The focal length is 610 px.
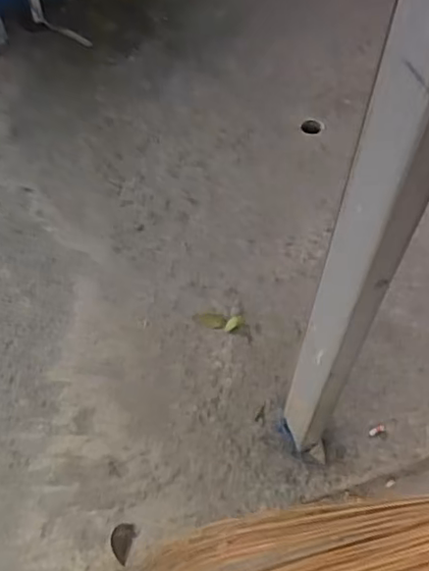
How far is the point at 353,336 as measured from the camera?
712mm

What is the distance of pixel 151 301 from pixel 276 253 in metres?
0.29

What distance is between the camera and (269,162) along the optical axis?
4.735 feet

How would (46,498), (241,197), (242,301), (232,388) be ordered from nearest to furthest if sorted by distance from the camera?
(46,498), (232,388), (242,301), (241,197)

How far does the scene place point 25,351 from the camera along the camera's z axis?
1.16 m

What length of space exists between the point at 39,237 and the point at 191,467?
61.8 centimetres

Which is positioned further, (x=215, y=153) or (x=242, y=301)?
(x=215, y=153)

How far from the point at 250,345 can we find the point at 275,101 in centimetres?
76.0

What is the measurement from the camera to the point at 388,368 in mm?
1146

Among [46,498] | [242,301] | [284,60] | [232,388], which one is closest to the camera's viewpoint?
[46,498]

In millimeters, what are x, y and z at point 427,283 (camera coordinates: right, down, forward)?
(440, -5, 1263)

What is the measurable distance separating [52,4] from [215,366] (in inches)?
48.42

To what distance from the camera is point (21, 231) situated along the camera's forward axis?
4.409ft

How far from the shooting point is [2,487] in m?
1.01

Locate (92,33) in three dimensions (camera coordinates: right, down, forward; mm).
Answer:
(-348, -718, 1762)

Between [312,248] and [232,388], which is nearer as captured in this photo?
[232,388]

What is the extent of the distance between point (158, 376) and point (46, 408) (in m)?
0.21

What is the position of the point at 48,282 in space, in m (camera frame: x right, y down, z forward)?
(-0.346, -0.007, 1.261)

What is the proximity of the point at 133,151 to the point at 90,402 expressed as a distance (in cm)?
65.3

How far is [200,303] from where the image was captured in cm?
122.9

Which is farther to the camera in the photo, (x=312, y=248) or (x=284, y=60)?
(x=284, y=60)

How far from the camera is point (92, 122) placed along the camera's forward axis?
5.120ft

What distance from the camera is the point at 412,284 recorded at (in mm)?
1262
